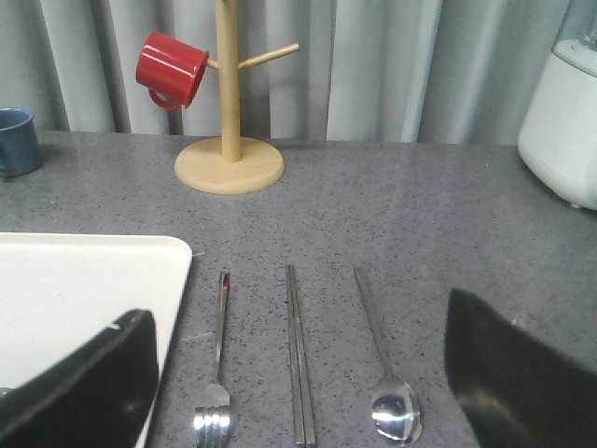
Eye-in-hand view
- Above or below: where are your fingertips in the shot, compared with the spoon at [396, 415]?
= above
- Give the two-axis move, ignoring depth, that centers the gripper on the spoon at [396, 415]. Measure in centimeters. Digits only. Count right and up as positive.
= (+7.0, -18.6)
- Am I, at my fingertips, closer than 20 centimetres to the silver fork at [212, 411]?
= no
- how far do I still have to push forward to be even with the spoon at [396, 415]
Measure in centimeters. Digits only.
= 16.7
